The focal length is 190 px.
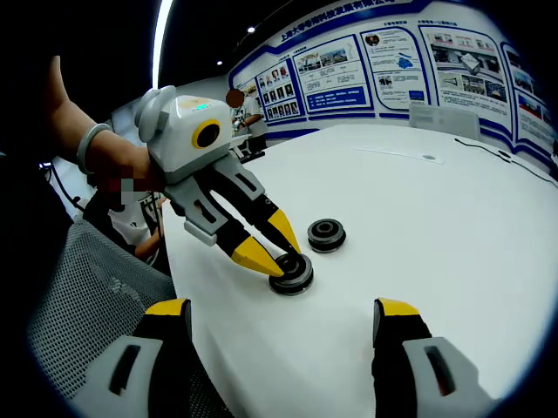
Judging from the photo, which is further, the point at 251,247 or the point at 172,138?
the point at 251,247

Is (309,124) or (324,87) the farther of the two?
(309,124)

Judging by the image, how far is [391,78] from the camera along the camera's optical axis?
135.6cm

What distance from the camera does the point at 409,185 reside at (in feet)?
0.89

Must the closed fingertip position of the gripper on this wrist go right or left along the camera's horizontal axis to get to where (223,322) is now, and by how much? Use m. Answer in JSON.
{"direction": "left", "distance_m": 0.060}

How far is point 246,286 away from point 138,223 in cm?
74.1

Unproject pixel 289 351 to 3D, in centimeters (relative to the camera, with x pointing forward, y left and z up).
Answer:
(11.5, -0.6, -10.6)

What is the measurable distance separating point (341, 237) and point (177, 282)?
8.52 inches

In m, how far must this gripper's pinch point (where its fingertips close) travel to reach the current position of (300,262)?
0.05

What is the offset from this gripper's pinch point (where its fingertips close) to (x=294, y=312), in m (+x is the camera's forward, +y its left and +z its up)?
(0.021, -0.006, -0.023)

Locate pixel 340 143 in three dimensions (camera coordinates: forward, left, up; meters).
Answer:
(0.626, -0.216, 0.269)

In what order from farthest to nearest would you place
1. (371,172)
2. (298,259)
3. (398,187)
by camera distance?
(371,172), (398,187), (298,259)

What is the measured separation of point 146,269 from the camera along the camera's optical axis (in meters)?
0.20

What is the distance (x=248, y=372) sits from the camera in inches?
4.05

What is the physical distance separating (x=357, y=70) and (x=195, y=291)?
252.9 cm

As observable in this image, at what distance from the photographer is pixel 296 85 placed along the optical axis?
2409 millimetres

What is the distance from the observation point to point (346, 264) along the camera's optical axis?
178 millimetres

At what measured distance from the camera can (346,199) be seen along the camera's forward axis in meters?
0.28

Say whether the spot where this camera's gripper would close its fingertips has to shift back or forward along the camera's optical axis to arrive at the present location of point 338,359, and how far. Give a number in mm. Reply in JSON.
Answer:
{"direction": "back", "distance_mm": 26}

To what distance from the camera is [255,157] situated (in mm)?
713

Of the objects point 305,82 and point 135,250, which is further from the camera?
point 305,82

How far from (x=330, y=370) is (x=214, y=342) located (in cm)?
10.3

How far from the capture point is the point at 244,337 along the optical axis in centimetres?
13.3

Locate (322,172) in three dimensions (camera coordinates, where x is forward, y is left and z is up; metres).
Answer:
(0.408, -0.091, 0.098)

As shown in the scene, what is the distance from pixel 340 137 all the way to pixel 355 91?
5.765 ft

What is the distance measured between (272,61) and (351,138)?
297.3 cm

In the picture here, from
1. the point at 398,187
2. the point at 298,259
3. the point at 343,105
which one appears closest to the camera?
the point at 298,259
